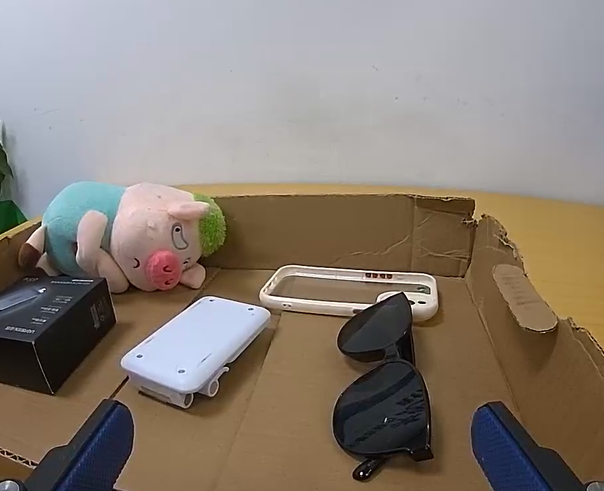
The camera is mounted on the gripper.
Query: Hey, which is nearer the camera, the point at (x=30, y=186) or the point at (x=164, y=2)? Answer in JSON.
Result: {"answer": "point at (x=164, y=2)"}
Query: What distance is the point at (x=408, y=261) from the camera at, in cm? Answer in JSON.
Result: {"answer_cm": 39.8}
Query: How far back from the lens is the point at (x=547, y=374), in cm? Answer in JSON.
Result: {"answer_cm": 18.3}
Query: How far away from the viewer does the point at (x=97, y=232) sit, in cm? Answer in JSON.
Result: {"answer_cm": 33.1}
